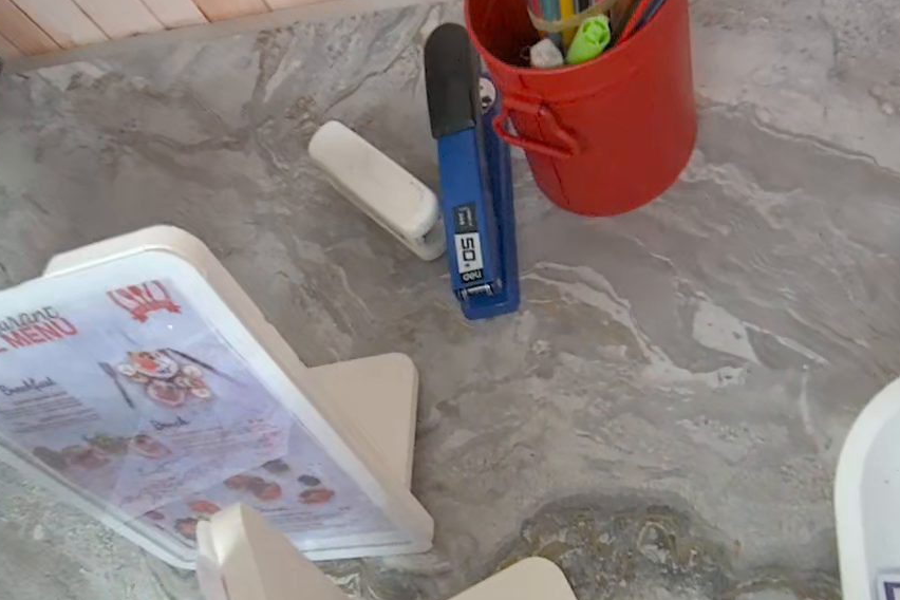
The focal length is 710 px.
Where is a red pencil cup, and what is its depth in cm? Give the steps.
Location: (603, 119)
Opposite edges: (495, 82), (691, 68)
Size in pixels = sqrt((691 - 495)^2 + (82 - 68)^2) = 196 px
Real size ≈ 9.1 cm
Depth = focal length * real size / size in pixels = 710 * 9.1 / 196 = 33.0 cm
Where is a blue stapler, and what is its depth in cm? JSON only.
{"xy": [476, 189], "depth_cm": 38.3}
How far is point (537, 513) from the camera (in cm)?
36.2
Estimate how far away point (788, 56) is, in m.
0.38
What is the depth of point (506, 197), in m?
0.42
